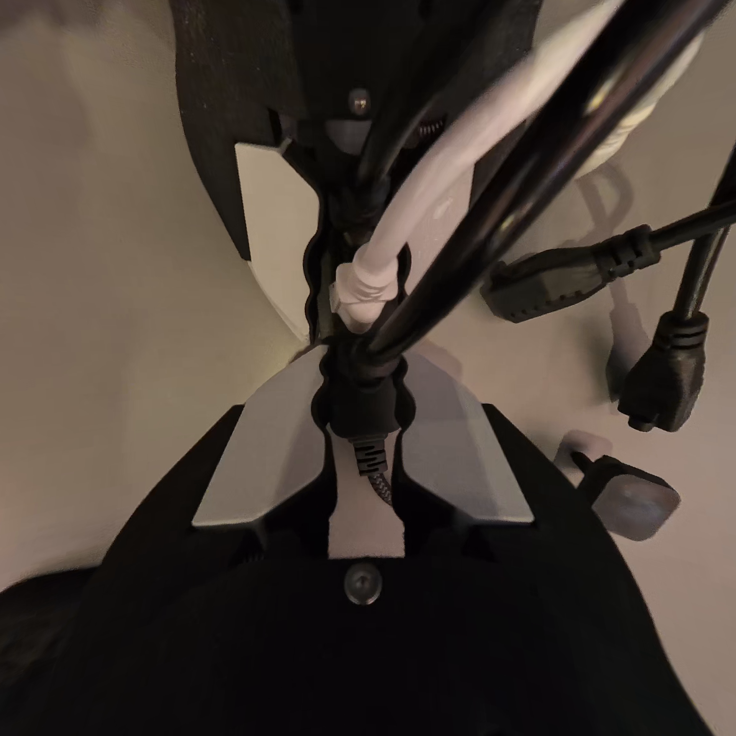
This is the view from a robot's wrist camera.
### Estimate the camera's range to the point at (677, 622). Roughly is fine.
~8 inches

### Is the point at (705, 191) more in the foreground than the black plug at (358, 402)? (yes/no)
no

### Compare the point at (232, 147) with the point at (214, 298): which one is closer to the camera?
the point at (232, 147)

### What is the distance between the point at (232, 147) and the black plug at (358, 402), measured point to point? Roughly is fine.
~4 inches

### Checking: how far is the point at (214, 298) from the point at (705, 191)? Roughly is fine.
~11 inches

### Give the depth of the point at (242, 212) relative to the camera. Roughly is fine.
~4 inches

### How far away from the viewer does the point at (653, 506) sit? Roughly is fine.
~6 inches

### Is the point at (481, 542) less than 3 inches out from the lens? (yes/no)
yes

